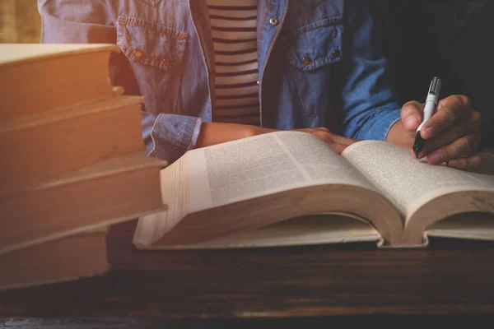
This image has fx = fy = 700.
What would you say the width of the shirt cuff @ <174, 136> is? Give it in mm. Roughly 67 millimetres.
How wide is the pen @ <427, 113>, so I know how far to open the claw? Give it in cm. 1.1 centimetres wide.
